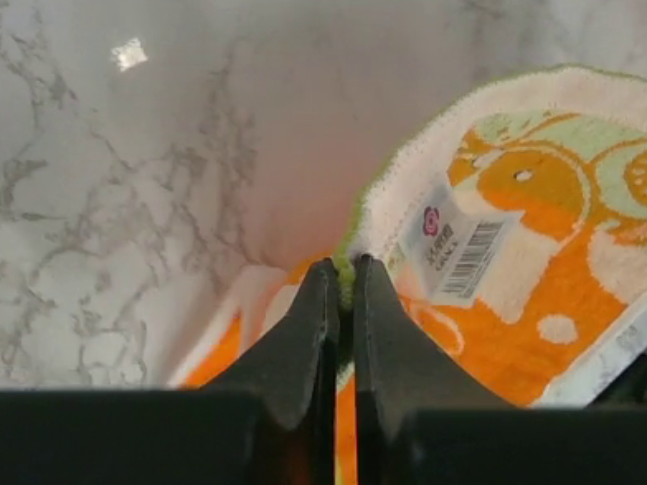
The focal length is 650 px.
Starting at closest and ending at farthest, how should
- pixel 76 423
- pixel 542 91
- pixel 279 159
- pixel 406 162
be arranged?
pixel 76 423
pixel 406 162
pixel 542 91
pixel 279 159

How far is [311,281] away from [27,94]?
14.7 cm

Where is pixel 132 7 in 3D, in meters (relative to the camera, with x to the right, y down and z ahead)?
(-0.068, -0.084, 0.229)

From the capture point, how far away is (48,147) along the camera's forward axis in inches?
9.03

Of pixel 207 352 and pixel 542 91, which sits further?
pixel 207 352

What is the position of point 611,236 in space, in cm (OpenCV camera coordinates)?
(10.0, -0.2, 21.9)

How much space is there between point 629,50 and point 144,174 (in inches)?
12.37

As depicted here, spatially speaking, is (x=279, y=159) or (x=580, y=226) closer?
(x=580, y=226)

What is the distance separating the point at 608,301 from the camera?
0.213 m

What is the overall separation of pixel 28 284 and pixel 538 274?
0.591ft

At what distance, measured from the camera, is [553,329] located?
0.687ft

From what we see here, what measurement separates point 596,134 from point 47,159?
0.194m

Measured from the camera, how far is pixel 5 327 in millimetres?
241

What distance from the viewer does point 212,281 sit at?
28.1 centimetres

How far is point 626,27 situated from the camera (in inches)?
15.13

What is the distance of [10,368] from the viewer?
0.810 ft

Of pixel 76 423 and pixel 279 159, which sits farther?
pixel 279 159

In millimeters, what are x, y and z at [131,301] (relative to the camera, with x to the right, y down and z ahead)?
(-76, 23, 264)

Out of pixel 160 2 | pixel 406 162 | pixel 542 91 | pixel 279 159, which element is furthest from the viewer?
pixel 279 159

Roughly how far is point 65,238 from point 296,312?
161 mm

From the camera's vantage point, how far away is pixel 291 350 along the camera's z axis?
0.304ft

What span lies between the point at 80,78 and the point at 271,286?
122mm

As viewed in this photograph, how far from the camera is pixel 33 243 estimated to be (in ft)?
0.777
